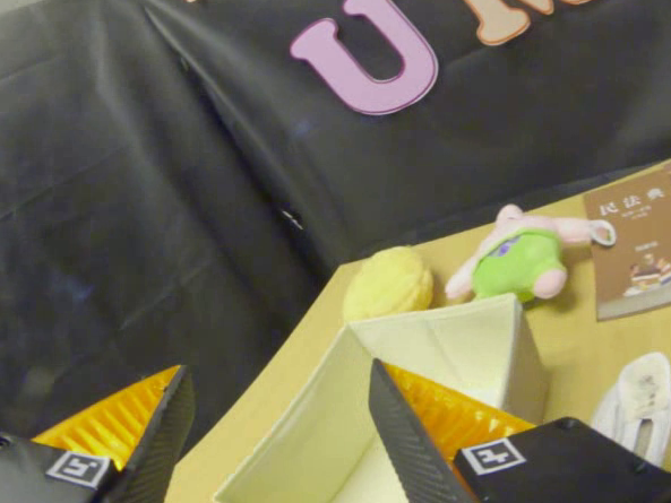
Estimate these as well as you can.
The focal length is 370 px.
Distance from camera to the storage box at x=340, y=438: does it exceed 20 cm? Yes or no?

Yes.

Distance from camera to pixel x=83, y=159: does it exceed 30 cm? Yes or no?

Yes.

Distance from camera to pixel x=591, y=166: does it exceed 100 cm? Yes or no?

No.

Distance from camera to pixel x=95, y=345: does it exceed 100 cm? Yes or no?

No.

